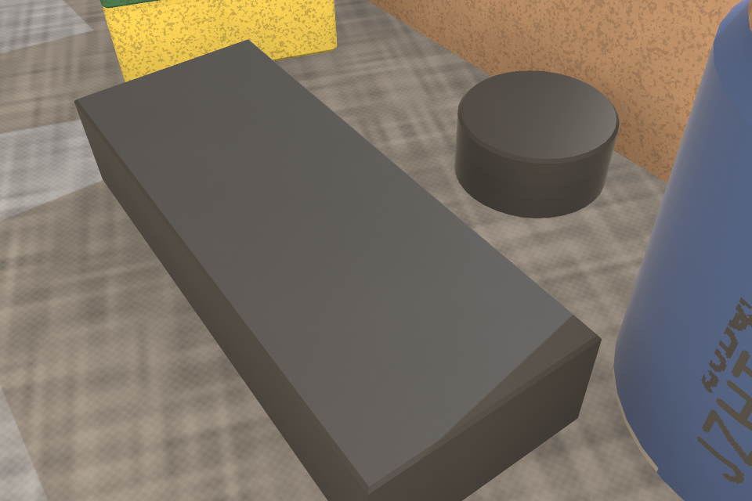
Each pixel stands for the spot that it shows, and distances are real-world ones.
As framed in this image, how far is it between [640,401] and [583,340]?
0.84 inches

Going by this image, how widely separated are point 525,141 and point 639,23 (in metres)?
0.050

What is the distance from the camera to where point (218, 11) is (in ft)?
0.929

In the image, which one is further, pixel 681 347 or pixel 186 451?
pixel 186 451

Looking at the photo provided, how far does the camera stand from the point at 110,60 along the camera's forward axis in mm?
310

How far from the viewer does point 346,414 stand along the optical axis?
148mm

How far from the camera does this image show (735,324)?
128 mm

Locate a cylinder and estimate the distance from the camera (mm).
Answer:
[534,143], 224 mm

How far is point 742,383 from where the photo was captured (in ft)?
0.436

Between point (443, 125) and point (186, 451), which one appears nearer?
point (186, 451)

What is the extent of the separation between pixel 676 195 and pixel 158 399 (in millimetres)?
132

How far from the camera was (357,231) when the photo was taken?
18.5 cm

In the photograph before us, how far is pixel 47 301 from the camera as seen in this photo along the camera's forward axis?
0.708 ft

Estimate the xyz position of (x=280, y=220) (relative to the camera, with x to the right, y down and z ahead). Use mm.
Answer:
(-24, -8, 189)

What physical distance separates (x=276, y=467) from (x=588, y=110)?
144 mm

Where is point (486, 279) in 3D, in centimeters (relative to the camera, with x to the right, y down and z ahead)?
(2.6, 0.7, 17.3)

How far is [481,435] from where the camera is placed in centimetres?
15.3

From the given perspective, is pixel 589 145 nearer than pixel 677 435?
No
